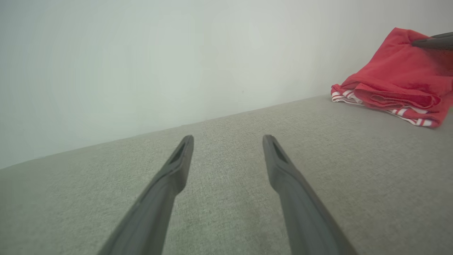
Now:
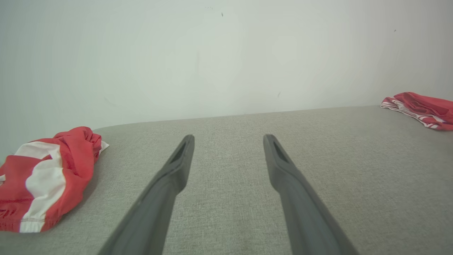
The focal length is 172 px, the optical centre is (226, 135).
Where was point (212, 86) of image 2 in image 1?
[157, 90]
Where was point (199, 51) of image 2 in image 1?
[129, 45]
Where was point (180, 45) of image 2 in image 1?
[101, 38]
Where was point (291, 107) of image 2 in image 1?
[257, 104]
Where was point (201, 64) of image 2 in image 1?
[136, 63]
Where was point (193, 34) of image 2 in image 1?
[117, 22]
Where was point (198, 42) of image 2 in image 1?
[126, 33]
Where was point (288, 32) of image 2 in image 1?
[241, 13]
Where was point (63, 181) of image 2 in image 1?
out of view
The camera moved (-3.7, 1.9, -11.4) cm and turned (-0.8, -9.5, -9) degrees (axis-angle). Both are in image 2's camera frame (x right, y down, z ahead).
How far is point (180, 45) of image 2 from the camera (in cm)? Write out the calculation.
Match in image 1: (101, 38)
Lens distortion: too large to triangulate
Depth ≈ 50.7 cm
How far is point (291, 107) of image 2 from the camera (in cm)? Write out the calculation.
Match in image 1: (257, 104)
Lens distortion: small
Without the rotation = (257, 104) rotated by (0.8, 9.5, 9) degrees = (293, 108)
Shift in x = 293 - 291 = 2 px, too small to triangulate
Depth ≈ 63.0 cm
